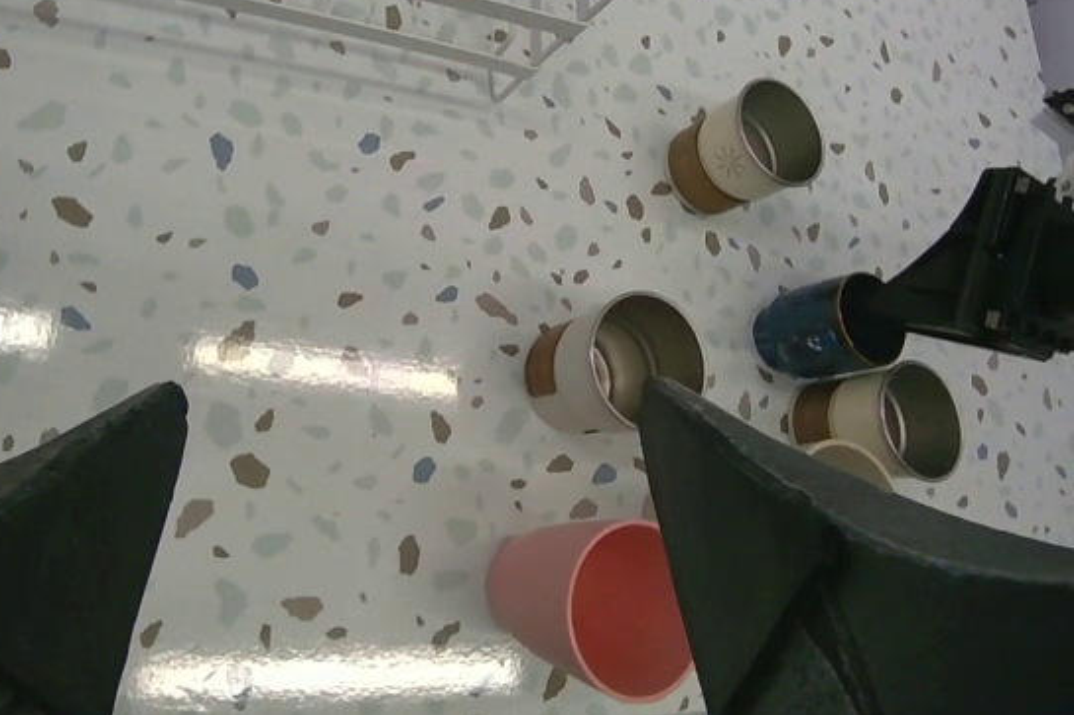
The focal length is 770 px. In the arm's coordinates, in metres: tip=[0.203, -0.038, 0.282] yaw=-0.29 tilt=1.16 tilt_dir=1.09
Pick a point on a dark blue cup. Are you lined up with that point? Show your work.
Dark blue cup: pixel (818, 331)
Spot straight below the gripper: (220, 447)
Gap right in the image ≈ 0.365 m
Gap up in the image ≈ 0.077 m
Image right, in the arm's axes = (cos(yaw), sin(yaw)) = (cos(-0.29), sin(-0.29)) = (0.958, -0.286)
Image up, in the arm's axes = (-sin(yaw), cos(yaw)) = (0.286, 0.958)
Move = gap right * image right + gap up * image up = 0.365 * (0.958, -0.286) + 0.077 * (0.286, 0.958) = (0.372, -0.031) m
Target = tip + move = (0.203, -0.038) + (0.372, -0.031) = (0.575, -0.069) m
Length of the move = sqrt(0.372^2 + (-0.031)^2) = 0.373 m
Lined up (within 0.02 m)? 0.373 >= 0.02, so no
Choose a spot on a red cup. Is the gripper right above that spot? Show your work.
Red cup: pixel (615, 643)
Spot straight below the gripper: (220, 447)
Gap right in the image ≈ 0.190 m
Gap up in the image ≈ -0.096 m
Image right, in the arm's axes = (cos(yaw), sin(yaw)) = (cos(-0.29), sin(-0.29)) = (0.958, -0.286)
Image up, in the arm's axes = (-sin(yaw), cos(yaw)) = (0.286, 0.958)
Move = gap right * image right + gap up * image up = 0.190 * (0.958, -0.286) + (-0.096) * (0.286, 0.958) = (0.155, -0.146) m
Target = tip + move = (0.203, -0.038) + (0.155, -0.146) = (0.358, -0.184) m
Length of the move = sqrt(0.155^2 + (-0.146)^2) = 0.213 m
Lined up (within 0.02 m)? 0.213 >= 0.02, so no
